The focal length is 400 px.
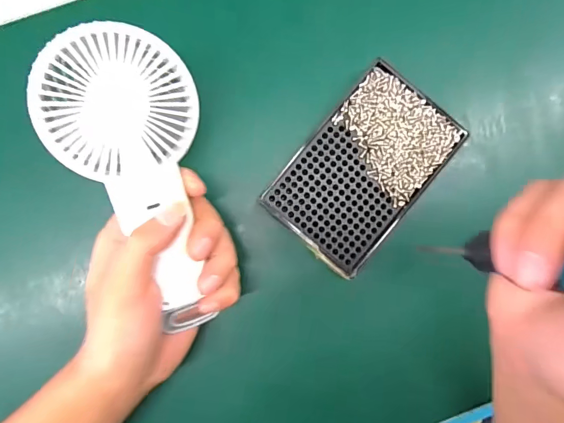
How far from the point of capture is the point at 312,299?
33.3cm

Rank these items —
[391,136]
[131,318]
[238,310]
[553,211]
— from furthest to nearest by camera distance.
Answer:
[238,310], [391,136], [131,318], [553,211]

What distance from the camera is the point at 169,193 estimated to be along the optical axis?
0.229 meters

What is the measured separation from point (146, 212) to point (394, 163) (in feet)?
0.575

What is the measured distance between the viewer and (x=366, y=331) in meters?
0.332

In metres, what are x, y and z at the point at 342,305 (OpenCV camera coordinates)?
(0.051, 0.078, 0.334)

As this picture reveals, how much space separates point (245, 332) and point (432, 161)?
19.6 cm

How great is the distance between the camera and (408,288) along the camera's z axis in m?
0.330

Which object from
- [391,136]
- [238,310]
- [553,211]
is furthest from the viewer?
[238,310]

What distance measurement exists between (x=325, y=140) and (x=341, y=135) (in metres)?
0.012

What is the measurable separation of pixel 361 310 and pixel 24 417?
0.790 feet

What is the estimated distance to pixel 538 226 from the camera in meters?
0.157

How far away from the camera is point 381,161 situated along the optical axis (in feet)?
0.956

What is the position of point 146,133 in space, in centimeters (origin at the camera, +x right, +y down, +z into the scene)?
(-7.1, -4.1, 20.9)

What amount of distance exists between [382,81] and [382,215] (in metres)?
0.098

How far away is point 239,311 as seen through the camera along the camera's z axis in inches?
12.64

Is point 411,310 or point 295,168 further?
point 411,310

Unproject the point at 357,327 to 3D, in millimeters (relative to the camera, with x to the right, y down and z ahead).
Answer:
(63, 97, 332)

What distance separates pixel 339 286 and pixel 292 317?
0.047 m

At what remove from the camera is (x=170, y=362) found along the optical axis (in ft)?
0.852

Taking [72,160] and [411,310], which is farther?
[411,310]

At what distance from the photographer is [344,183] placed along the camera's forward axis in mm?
293
